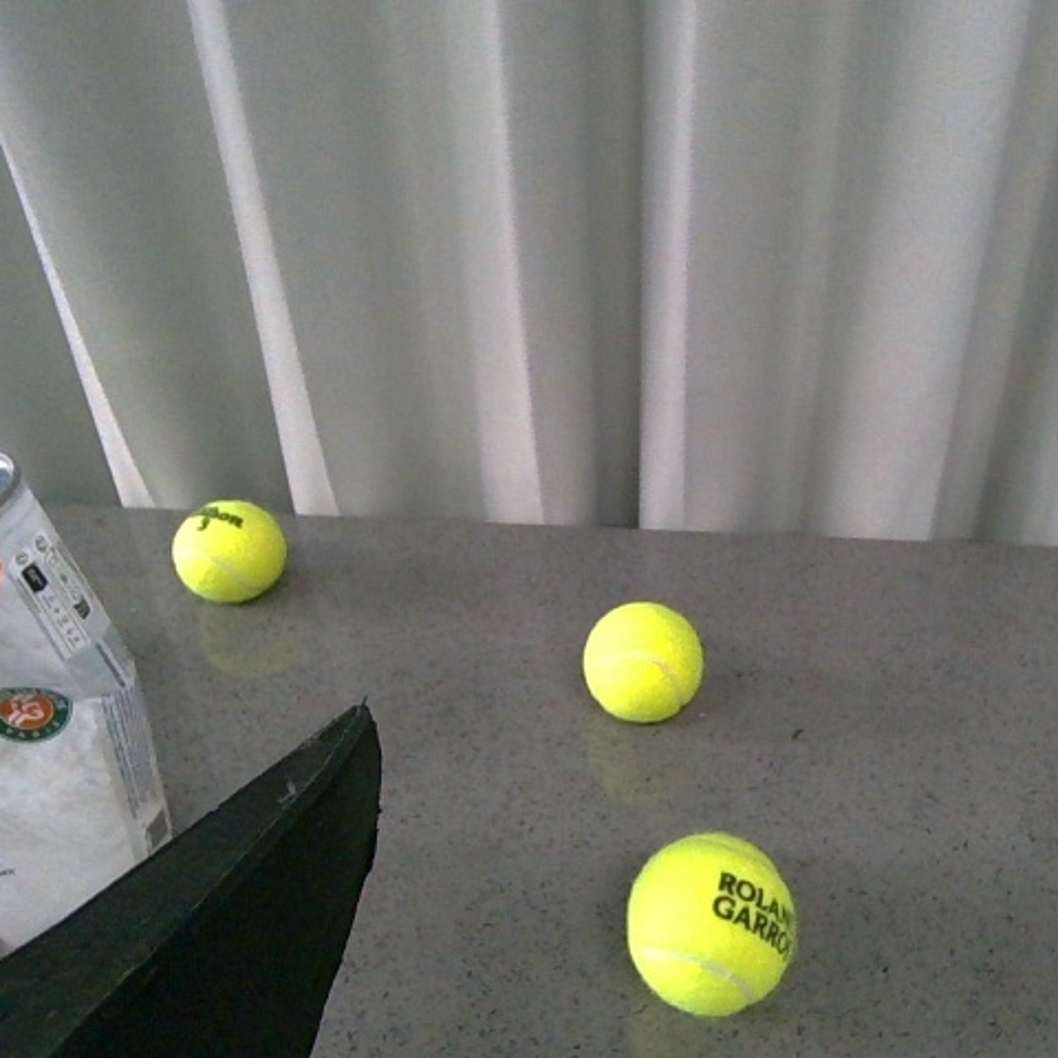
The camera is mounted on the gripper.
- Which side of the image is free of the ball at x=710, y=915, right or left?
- left
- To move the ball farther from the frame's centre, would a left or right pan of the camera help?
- left
